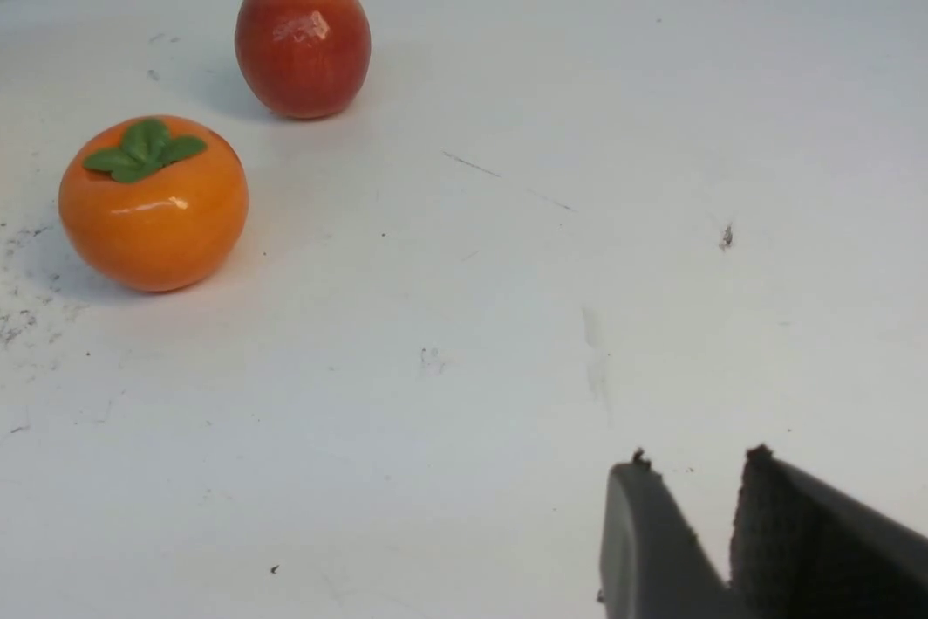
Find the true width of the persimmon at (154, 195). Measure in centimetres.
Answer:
Around 8.2 centimetres, I'd say.
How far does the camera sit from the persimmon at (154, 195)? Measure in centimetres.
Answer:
It's roughly 33.3 centimetres from the lens.
